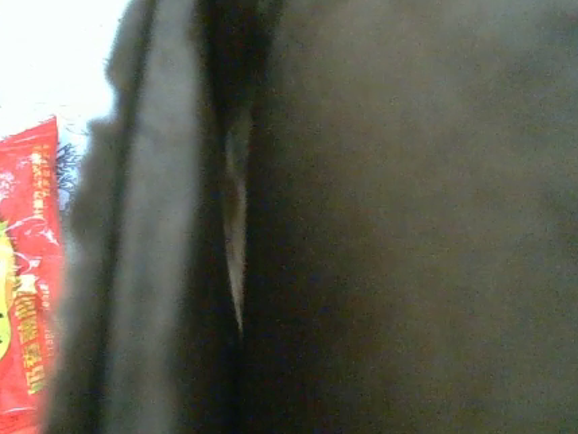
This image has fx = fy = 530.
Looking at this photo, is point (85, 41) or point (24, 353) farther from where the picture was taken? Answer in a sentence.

Point (85, 41) is the more distant one.

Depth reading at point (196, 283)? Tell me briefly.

150 mm from the camera.

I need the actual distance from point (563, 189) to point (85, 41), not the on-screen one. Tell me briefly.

approx 179 mm

